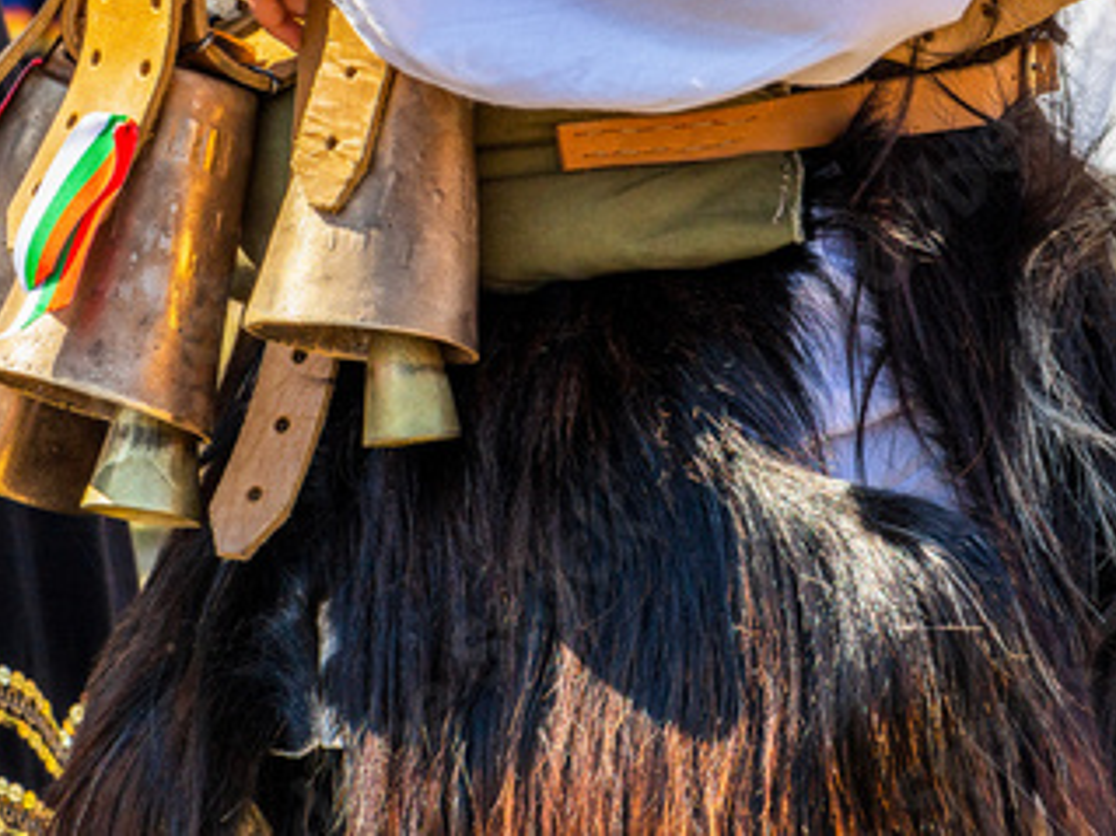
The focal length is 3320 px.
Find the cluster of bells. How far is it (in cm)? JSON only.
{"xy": [173, 309], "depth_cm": 147.0}
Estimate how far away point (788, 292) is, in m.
1.457
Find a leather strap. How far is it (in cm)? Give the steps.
Position in the image: (813, 113)
Edge pixels: (561, 155), (1054, 78)
Apparent size = √((1054 - 561)² + (155 - 78)²) = 499 px
Actual size ≈ 21.9 cm
Distance from the camera = focal length · actual size / apparent size = 3320 · 21.9 / 499 = 145.7 cm
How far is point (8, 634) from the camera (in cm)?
189.9
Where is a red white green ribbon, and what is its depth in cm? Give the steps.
Position in the image: (71, 211)
Edge pixels: (15, 330), (113, 113)
Apparent size = √((113 - 15)² + (330 - 113)²) = 238 px
Actual size ≈ 10.3 cm
Distance from the camera = focal length · actual size / apparent size = 3320 · 10.3 / 238 = 143.7 cm
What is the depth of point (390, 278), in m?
1.410
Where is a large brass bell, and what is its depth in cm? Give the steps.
Position in the image: (148, 302)
Edge pixels: (92, 508), (211, 78)
Apparent size = √((211 - 92)² + (508 - 78)²) = 446 px
Actual size ≈ 19.8 cm
Distance from the camera = focal length · actual size / apparent size = 3320 · 19.8 / 446 = 147.4 cm
